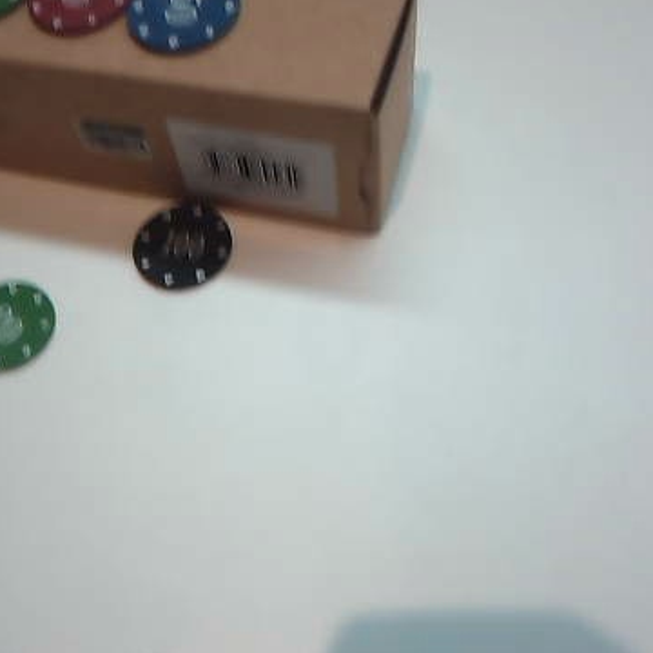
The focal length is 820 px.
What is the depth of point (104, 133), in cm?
30.3
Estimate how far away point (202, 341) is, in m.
0.300
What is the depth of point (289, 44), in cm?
26.6
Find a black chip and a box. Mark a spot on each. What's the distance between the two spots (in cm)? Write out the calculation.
Black chip: at (182, 245), depth: about 31.8 cm
Box: at (283, 118), depth: about 26.5 cm
Gap across the image: about 4.9 cm
Depth gap = 31.8 - 26.5 = 5.3 cm
Total distance = sqrt(gap across the image^2 + depth gap^2) = sqrt(4.9^2 + 5.3^2) = 7.2 cm
